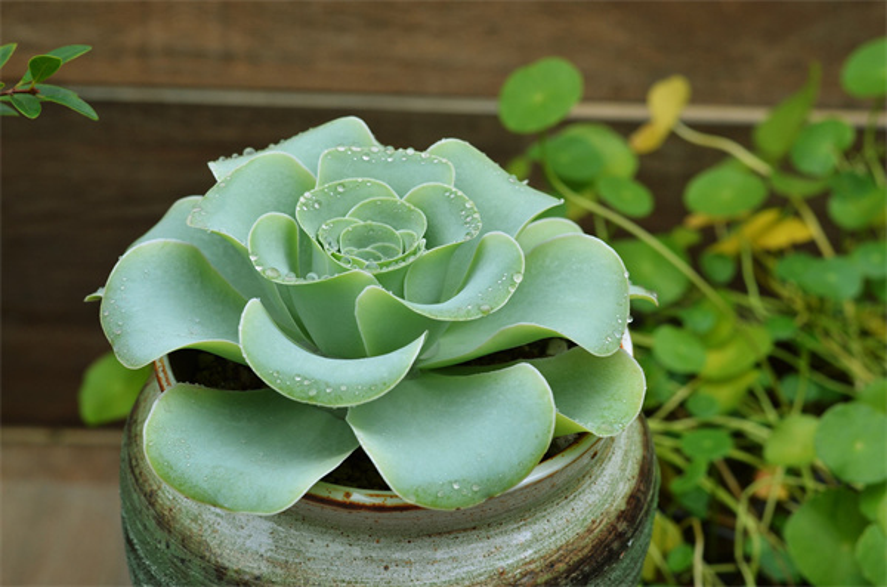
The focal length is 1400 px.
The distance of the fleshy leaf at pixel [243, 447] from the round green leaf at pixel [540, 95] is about 304 millimeters.
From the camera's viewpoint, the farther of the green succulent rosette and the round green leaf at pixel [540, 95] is the round green leaf.
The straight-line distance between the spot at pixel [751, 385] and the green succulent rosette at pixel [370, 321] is 304 millimeters.
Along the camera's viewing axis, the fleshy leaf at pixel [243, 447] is 443 millimeters out.
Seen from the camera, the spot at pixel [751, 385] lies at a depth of 694 millimeters.
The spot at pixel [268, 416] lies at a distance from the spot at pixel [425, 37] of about 414 millimeters.
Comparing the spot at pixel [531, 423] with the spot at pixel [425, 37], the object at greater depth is the spot at pixel [425, 37].
